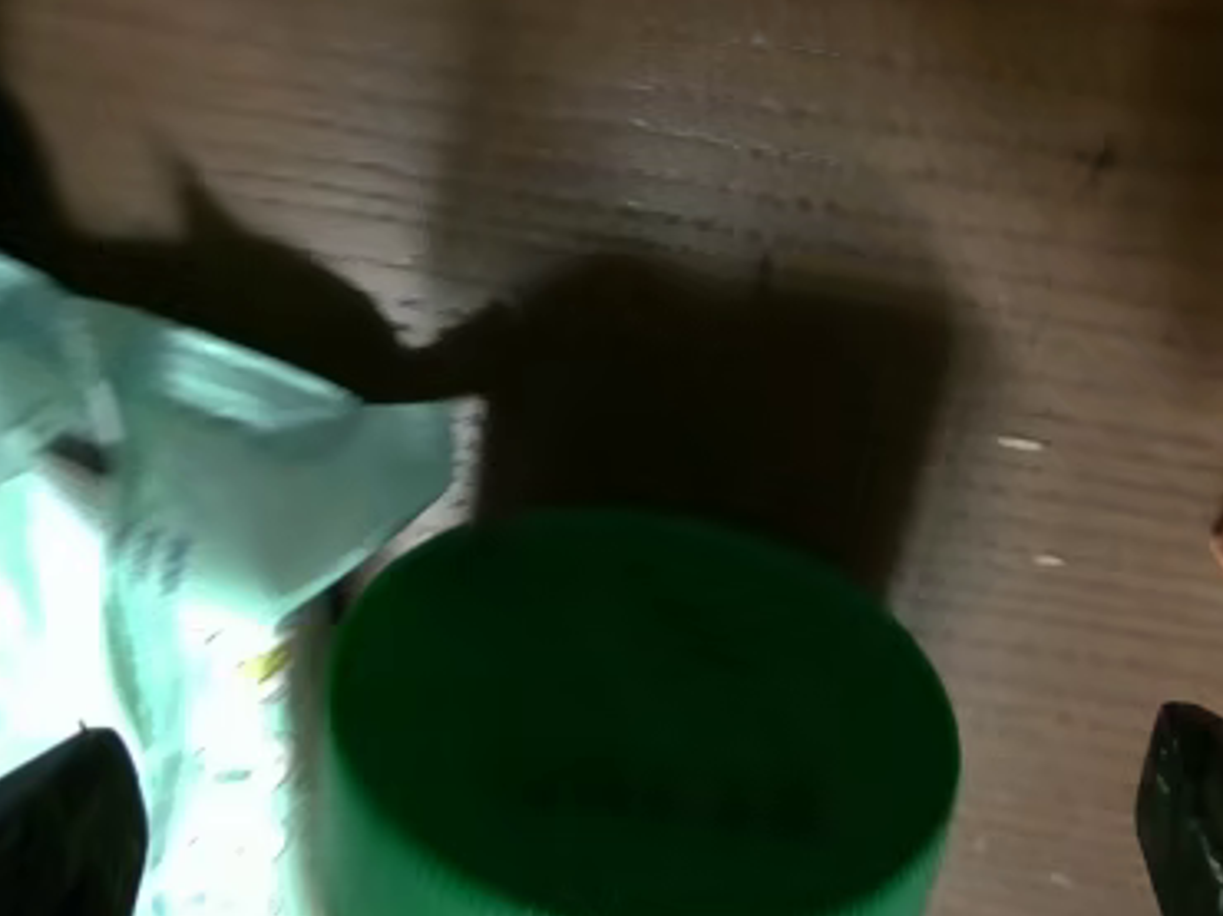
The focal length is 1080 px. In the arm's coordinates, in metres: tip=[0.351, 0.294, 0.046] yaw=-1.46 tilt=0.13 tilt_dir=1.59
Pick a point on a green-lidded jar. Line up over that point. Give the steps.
Green-lidded jar: pixel (639, 768)
Spot straight below the gripper: (615, 815)
Error right in the image ≈ 0.001 m
Error up in the image ≈ 0.001 m
Image right, in the arm's axes = (cos(yaw), sin(yaw)) = (cos(-1.46), sin(-1.46)) = (0.111, -0.994)
Image up, in the arm's axes = (-sin(yaw), cos(yaw)) = (0.994, 0.111)
Move = error right × image right + error up × image up = 0.001 × (0.111, -0.994) + 0.001 × (0.994, 0.111) = (0.001, -0.001) m
New position = tip + move = (0.351, 0.294) + (0.001, -0.001) = (0.352, 0.293) m
Length of the move = √(0.001² + (-0.001)²) = 0.001 m
Lined up before the move (within 0.02 m)? 0.001 < 0.02, so yes
